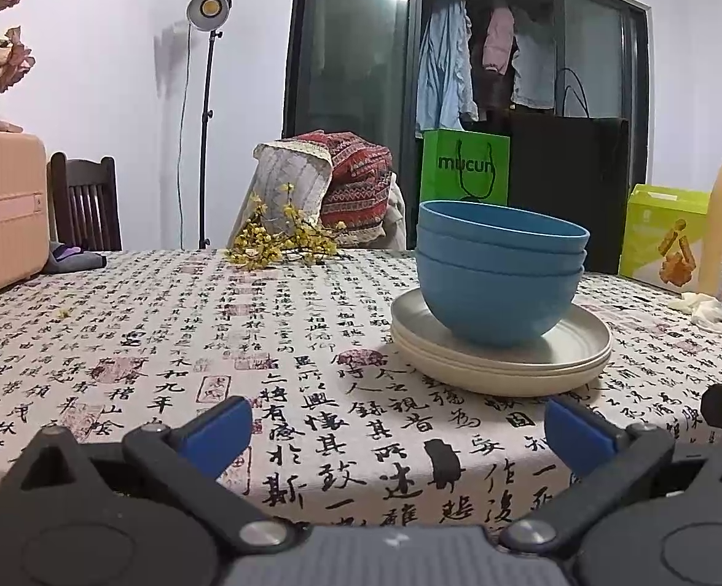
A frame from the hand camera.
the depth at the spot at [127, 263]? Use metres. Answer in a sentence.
Seen from the camera, the spot at [127, 263] lies at a depth of 0.796 metres.
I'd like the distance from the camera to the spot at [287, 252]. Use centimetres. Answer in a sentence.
The spot at [287, 252] has a depth from the camera of 88.3 centimetres.
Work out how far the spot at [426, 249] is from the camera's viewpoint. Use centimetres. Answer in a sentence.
The estimated depth of the spot at [426, 249] from the camera is 36.6 centimetres.
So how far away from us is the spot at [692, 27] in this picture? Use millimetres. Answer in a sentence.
The spot at [692, 27] sits 2294 millimetres from the camera.
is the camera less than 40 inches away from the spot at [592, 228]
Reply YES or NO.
YES
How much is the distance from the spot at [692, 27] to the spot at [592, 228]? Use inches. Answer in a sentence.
The Euclidean distance from the spot at [692, 27] to the spot at [592, 228] measures 118.1 inches.
